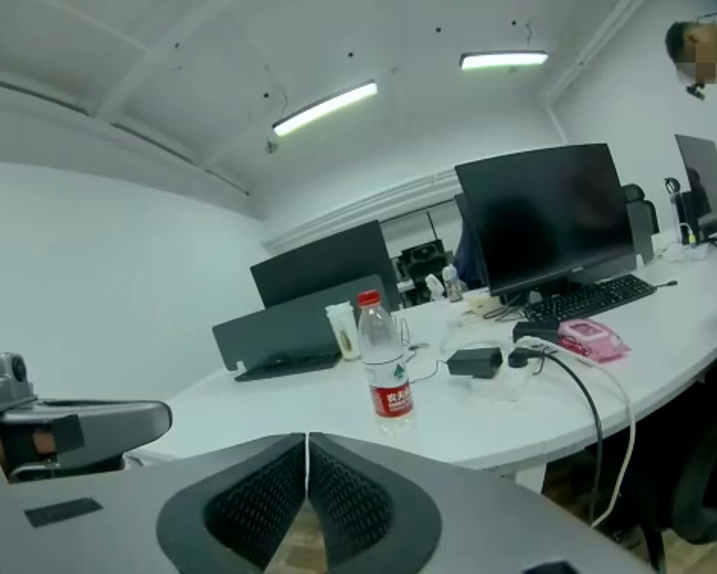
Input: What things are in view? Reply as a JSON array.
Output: ["gripper", "bottle with red cap", "white cup", "monitors", "keyboards", "black power adapter", "pink packet", "cables", "white desk", "office chair", "ceiling lights", "person"]
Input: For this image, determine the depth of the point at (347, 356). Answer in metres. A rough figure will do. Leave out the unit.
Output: 0.74
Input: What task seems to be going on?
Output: The gripper seems to be approaching an item on the desk, perhaps to pick it up.
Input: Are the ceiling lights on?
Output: Yes, they're lit.
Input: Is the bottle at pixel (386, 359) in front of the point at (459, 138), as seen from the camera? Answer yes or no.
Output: yes
